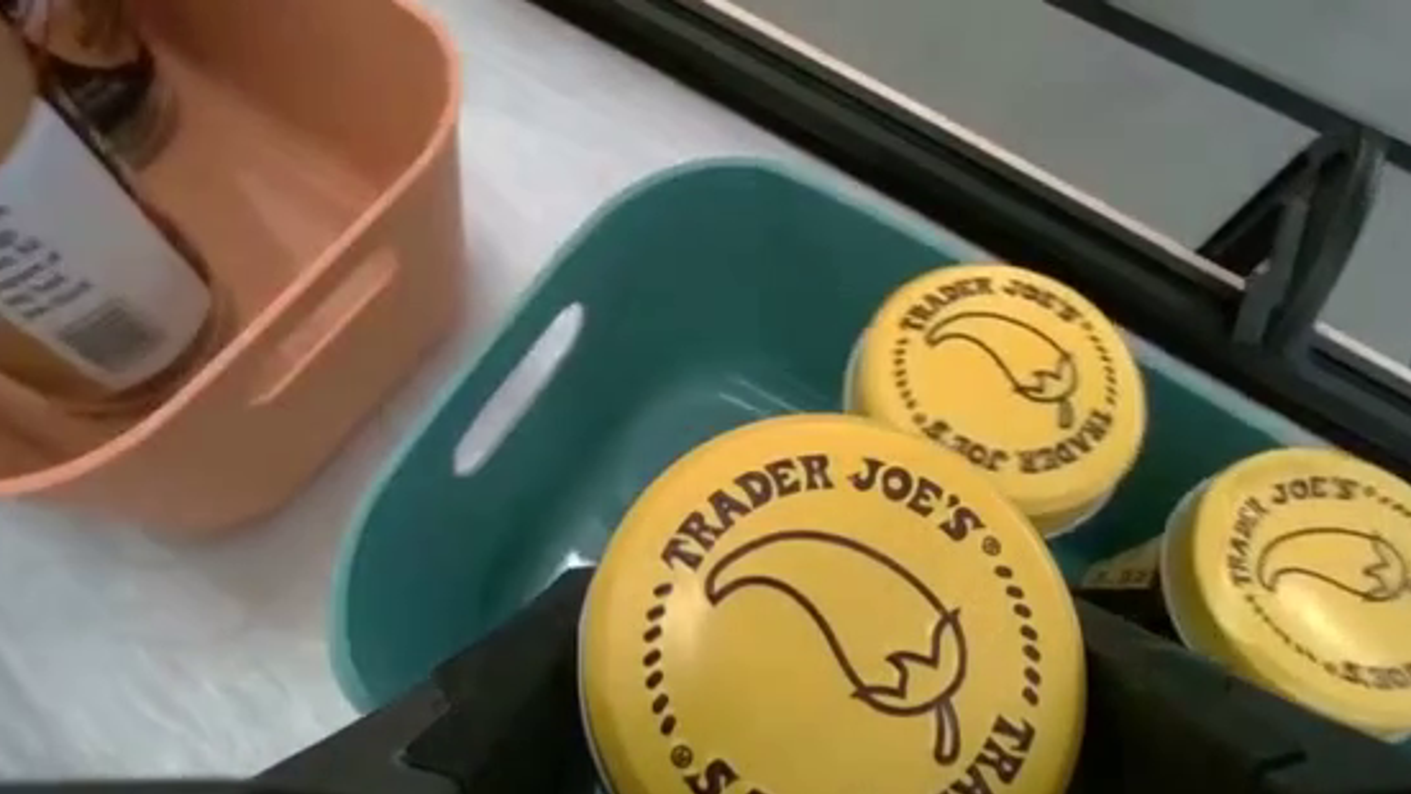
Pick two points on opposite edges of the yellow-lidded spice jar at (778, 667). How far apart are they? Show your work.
Physical span ~ 4.7 cm
Endpoints: (582, 667), (1081, 667)
Span in pixels = 1081 - 582 = 499 px
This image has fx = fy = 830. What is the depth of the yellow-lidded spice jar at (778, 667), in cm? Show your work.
Depth = focal length * physical span / span in pixels = 830 * 4.7 / 499 = 7.8 cm
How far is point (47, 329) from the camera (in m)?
0.192
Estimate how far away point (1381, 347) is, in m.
1.319
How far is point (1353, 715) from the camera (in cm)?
12.7
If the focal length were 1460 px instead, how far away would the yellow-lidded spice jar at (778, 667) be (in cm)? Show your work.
Depth = focal length * physical span / span in pixels = 1460 * 4.7 / 499 = 13.8 cm
